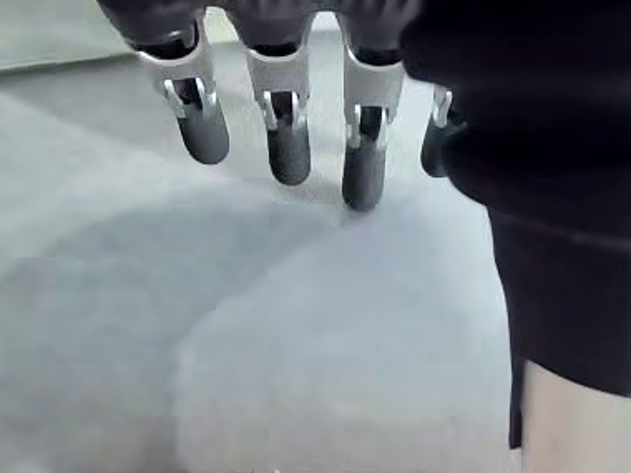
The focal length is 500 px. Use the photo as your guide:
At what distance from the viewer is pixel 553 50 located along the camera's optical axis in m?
0.04

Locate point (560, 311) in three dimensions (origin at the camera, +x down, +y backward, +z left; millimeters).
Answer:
(8, -49, -25)

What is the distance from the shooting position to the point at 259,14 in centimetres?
8.4

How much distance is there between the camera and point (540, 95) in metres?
0.04

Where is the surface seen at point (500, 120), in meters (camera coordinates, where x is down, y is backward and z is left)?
(-0.012, -0.050, -0.019)

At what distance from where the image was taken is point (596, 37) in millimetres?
39

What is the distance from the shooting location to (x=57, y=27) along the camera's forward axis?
0.673ft

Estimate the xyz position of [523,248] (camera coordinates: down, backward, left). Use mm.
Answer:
(1, -51, -22)

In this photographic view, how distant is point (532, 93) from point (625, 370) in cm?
2.9

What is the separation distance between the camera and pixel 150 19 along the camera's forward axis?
0.314ft

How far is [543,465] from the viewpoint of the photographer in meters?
0.06

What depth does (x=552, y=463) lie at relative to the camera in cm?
6.1

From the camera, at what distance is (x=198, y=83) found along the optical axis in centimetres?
15.5
